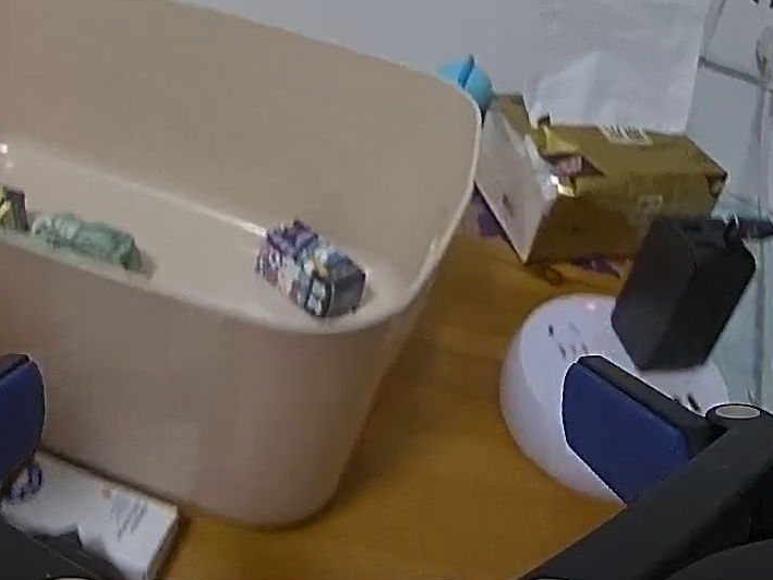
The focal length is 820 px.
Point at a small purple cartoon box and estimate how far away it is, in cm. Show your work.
Position in the image: (310, 265)
Endpoints: (289, 302), (332, 243)
Size in the image = √((332 - 289)² + (302 - 243)²) = 73 px
Physical size ≈ 3.6 cm
Depth = focal length · physical size / size in the image = 820 · 3.6 / 73 = 40.4 cm
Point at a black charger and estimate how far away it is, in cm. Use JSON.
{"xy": [688, 291], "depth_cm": 32.5}
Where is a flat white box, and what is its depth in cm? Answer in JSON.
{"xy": [105, 519], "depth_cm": 26.3}
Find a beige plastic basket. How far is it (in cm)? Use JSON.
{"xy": [214, 390], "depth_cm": 23.3}
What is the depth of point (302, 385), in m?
0.23
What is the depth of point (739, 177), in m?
0.62
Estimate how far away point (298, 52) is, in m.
0.40
